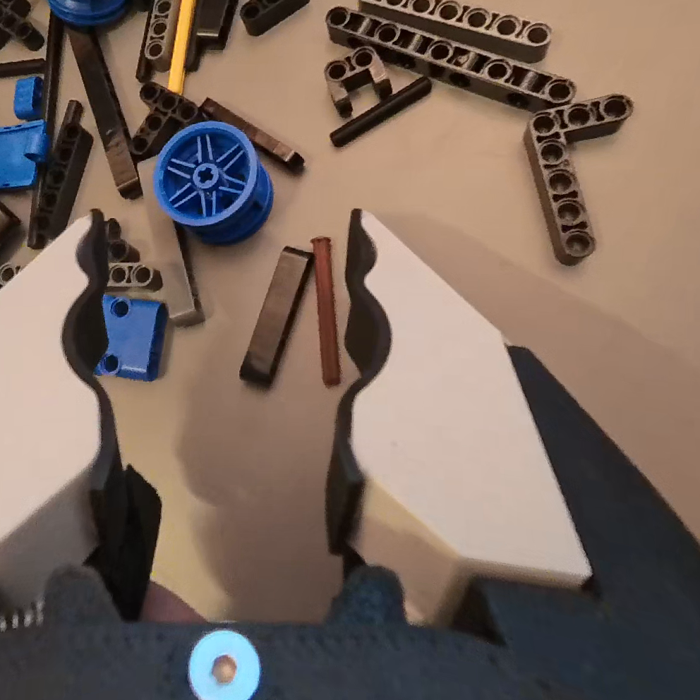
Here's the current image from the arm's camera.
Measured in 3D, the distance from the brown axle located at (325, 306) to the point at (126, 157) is 79 millimetres.
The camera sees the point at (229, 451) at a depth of 157 millimetres.
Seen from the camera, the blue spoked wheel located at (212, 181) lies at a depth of 146 millimetres.
